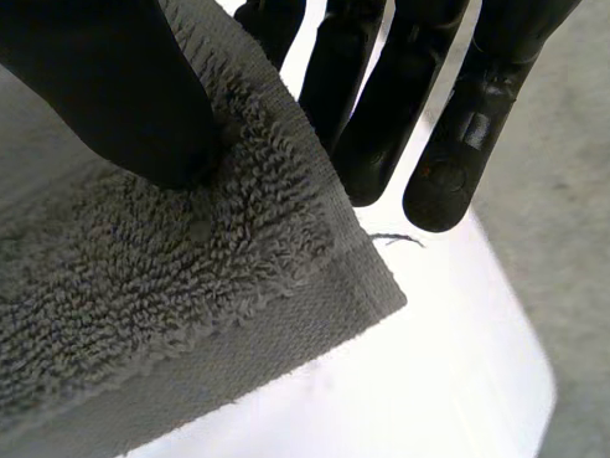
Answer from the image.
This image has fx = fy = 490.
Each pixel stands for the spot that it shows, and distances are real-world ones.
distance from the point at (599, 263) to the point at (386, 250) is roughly 293 millimetres
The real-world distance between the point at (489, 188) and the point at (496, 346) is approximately 200 millimetres.
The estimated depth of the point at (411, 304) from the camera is 460 millimetres.
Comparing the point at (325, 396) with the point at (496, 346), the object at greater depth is the point at (496, 346).
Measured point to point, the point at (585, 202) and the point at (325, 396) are 410 millimetres apart.
